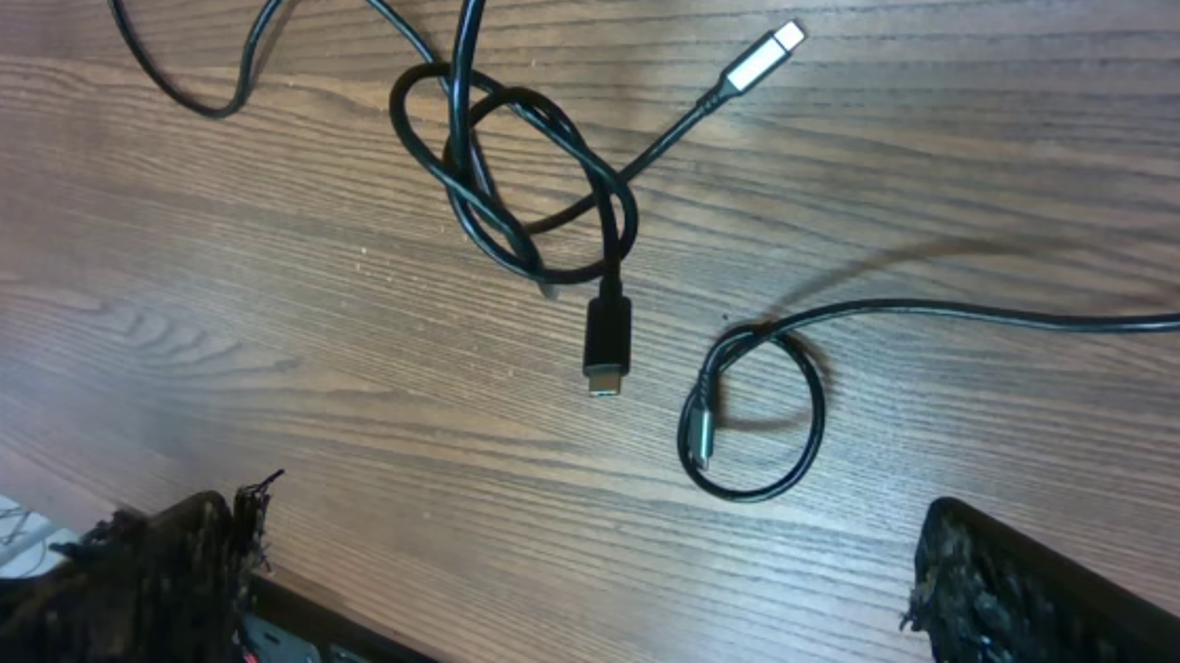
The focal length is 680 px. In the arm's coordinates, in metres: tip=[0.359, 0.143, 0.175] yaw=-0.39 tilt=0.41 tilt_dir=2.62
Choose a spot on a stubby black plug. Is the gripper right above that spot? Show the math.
Stubby black plug: at (606, 335)
Spot straight below the gripper: (789, 209)
Error right in the picture ~ -0.030 m
Error up in the picture ~ -0.012 m
Picture right, in the arm's axes = (cos(yaw), sin(yaw)) = (cos(-0.39), sin(-0.39)) = (0.925, -0.380)
Picture up, in the arm's axes = (-sin(yaw), cos(yaw)) = (0.380, 0.925)
Move = error right * picture right + error up * picture up = -0.030 * (0.925, -0.380) + (-0.012) * (0.380, 0.925) = (-0.032, 0.000) m
New position = tip + move = (0.359, 0.143) + (-0.032, 0.000) = (0.327, 0.143) m
Length of the move = sqrt((-0.032)**2 + 0.000**2) = 0.032 m
Lined up (within 0.02 m)? 0.032 >= 0.02, so no
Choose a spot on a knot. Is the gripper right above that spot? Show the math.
Knot: at (522, 182)
Spot straight below the gripper: (789, 209)
Error right in the picture ~ -0.112 m
Error up in the picture ~ -0.002 m
Picture right, in the arm's axes = (cos(yaw), sin(yaw)) = (cos(-0.39), sin(-0.39)) = (0.925, -0.380)
Picture up, in the arm's axes = (-sin(yaw), cos(yaw)) = (0.380, 0.925)
Move = error right * picture right + error up * picture up = -0.112 * (0.925, -0.380) + (-0.002) * (0.380, 0.925) = (-0.104, 0.041) m
New position = tip + move = (0.359, 0.143) + (-0.104, 0.041) = (0.255, 0.184) m
Length of the move = sqrt((-0.104)**2 + 0.041**2) = 0.112 m
Lined up (within 0.02 m)? 0.112 >= 0.02, so no
